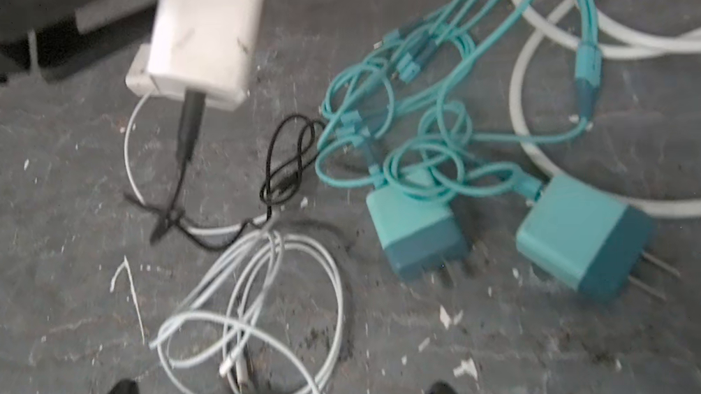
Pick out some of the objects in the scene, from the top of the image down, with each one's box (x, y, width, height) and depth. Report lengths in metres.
black cable: [149, 89, 58, 156], 0.163 m
black cable: [125, 112, 200, 140], 0.337 m
teal usb charger: [367, 169, 103, 113], 0.248 m
teal usb charger: [516, 175, 138, 127], 0.215 m

